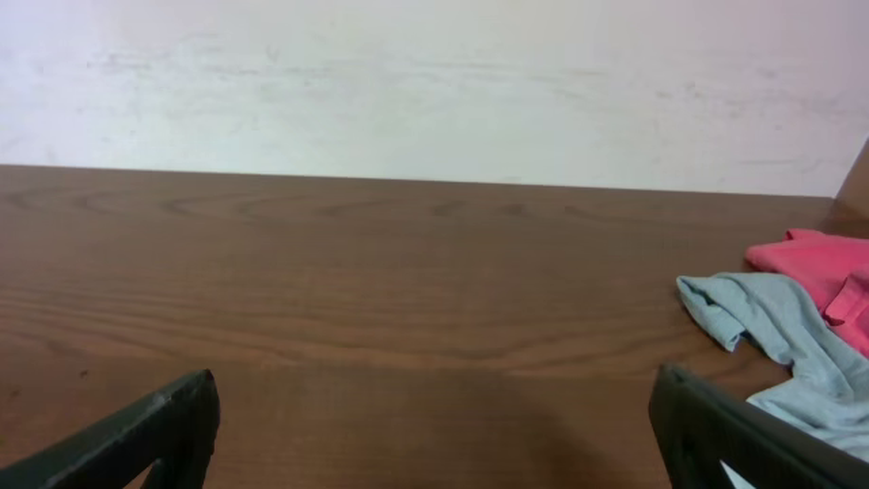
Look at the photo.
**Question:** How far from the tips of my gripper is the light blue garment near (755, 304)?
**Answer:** That's about 368 mm.

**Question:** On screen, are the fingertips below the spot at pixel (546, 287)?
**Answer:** Yes.

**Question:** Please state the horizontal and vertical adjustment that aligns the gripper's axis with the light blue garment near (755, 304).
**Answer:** Move 261 mm to the right and 121 mm down.

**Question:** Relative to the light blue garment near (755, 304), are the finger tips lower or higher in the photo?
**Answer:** The finger tips are lower in the photo.

